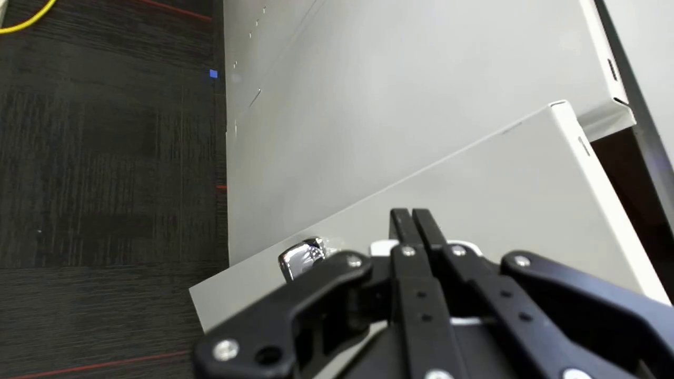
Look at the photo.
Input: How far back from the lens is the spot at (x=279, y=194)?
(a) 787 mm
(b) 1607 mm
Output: (a)
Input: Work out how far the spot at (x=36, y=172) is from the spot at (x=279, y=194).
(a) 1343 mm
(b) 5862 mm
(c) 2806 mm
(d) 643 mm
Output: (d)
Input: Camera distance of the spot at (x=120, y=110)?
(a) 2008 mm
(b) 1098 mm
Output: (b)
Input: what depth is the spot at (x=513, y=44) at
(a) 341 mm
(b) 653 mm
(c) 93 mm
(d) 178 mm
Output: (a)
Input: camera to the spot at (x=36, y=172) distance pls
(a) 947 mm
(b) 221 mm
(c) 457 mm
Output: (a)
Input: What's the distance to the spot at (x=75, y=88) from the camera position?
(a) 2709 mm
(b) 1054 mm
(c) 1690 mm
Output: (b)
